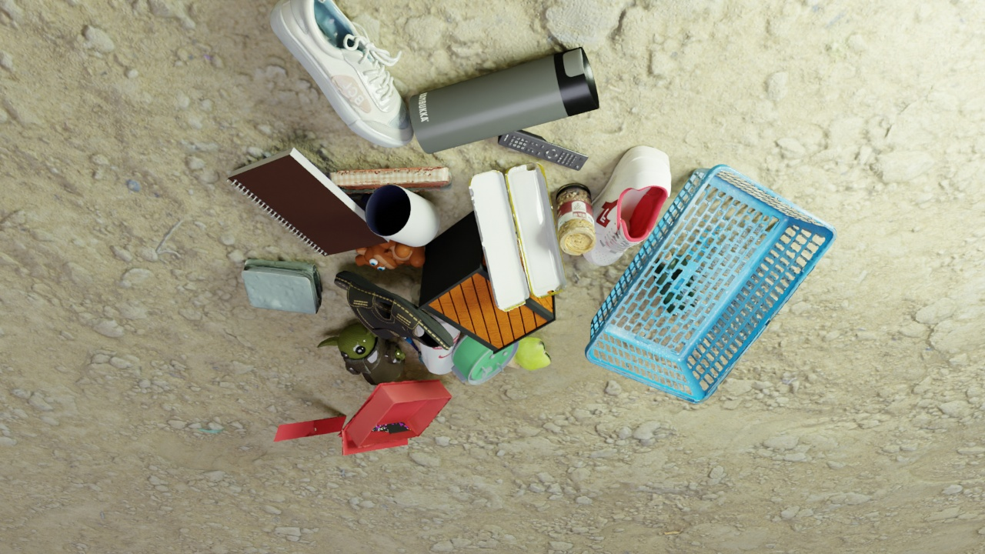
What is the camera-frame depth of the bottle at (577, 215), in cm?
108.3
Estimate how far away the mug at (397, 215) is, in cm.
108.7
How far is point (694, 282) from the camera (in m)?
1.079
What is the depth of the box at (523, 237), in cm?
106.3
